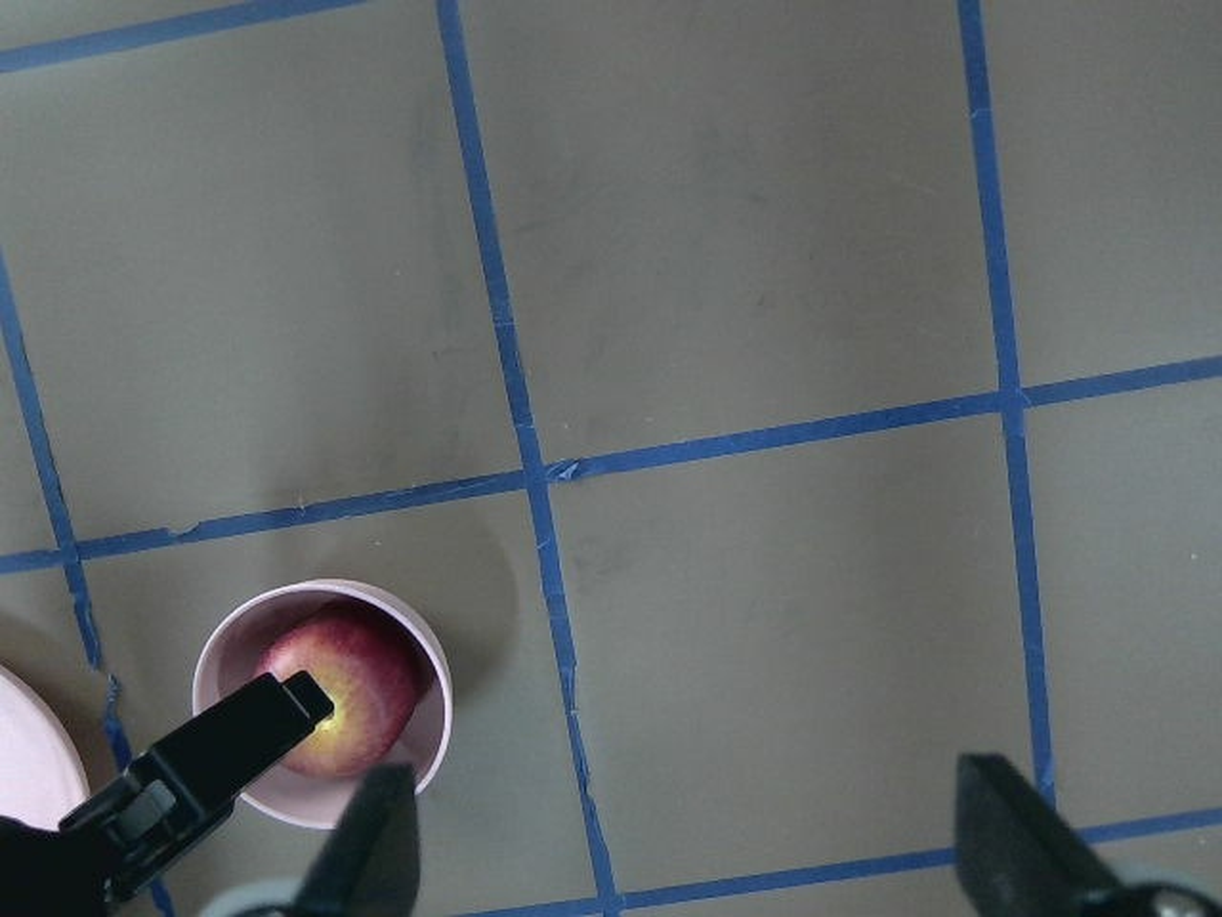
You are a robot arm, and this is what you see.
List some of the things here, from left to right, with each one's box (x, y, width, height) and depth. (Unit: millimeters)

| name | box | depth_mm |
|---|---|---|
| pink plate | [0, 667, 88, 162] | 465 |
| pink bowl | [193, 579, 260, 250] | 417 |

